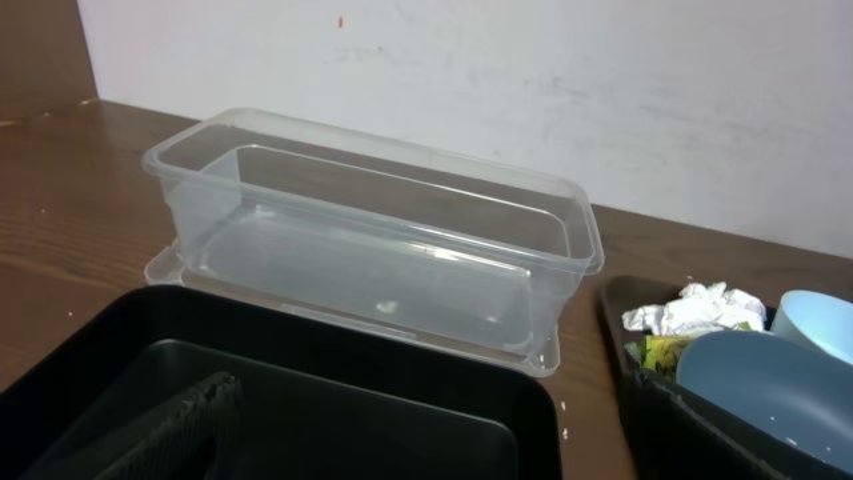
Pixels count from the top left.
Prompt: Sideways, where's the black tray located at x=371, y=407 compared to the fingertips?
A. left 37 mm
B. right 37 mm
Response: A

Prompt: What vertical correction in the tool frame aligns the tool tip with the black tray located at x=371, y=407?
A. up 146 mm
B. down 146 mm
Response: B

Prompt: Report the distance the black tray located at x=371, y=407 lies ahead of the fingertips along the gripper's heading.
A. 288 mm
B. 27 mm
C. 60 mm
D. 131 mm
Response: D

